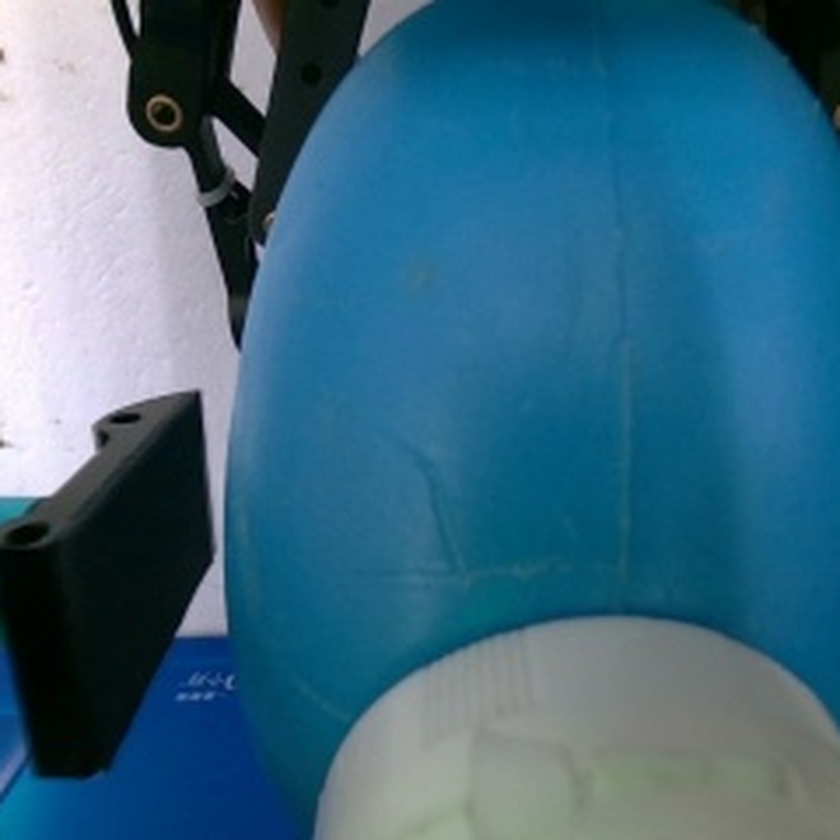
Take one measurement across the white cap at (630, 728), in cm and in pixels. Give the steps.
Actual size ≈ 3.5 cm
Opposite edges: (351, 728), (838, 728)
Size in the image = 838 - 351 = 487 px
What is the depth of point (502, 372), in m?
0.060
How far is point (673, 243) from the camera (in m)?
0.061
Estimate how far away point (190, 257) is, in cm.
25.3
